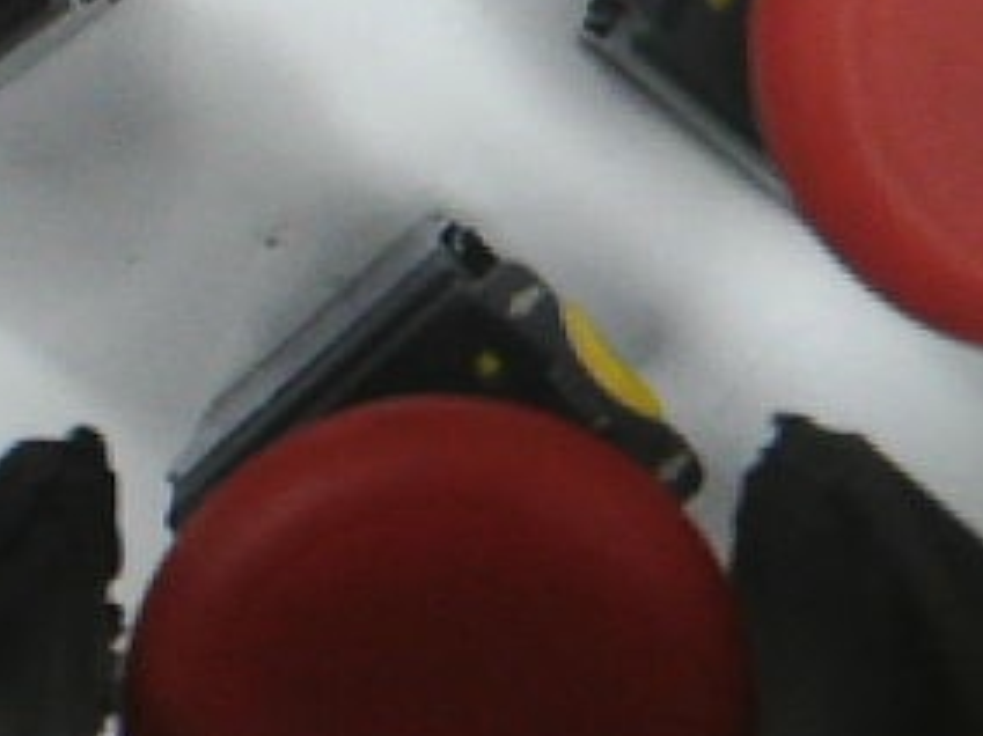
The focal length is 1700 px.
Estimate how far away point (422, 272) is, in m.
0.146
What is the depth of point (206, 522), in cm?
10.5
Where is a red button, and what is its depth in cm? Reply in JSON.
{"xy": [439, 675], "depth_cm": 10.2}
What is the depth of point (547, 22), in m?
0.174
